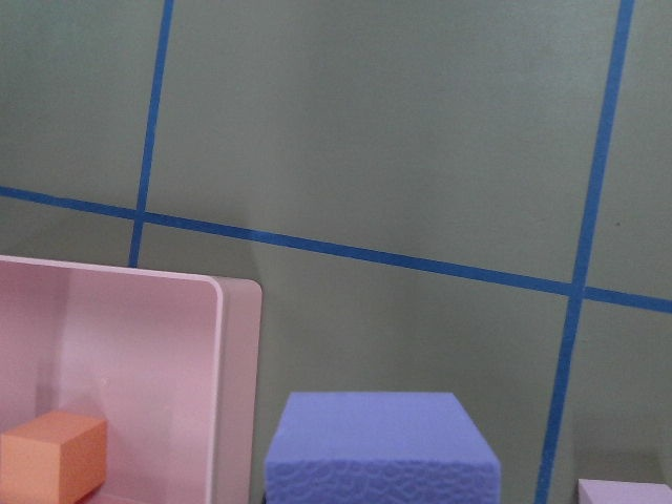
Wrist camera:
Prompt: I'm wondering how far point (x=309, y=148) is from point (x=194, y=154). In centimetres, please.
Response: ~11.1 centimetres

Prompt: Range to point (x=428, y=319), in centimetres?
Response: ~40.7 centimetres

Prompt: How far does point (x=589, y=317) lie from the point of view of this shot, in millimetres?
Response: ~380 millimetres

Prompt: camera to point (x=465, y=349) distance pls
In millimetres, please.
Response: ~400 millimetres

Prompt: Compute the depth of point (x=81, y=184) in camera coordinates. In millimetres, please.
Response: ~481 millimetres

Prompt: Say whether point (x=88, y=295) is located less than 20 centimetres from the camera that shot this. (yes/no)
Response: no

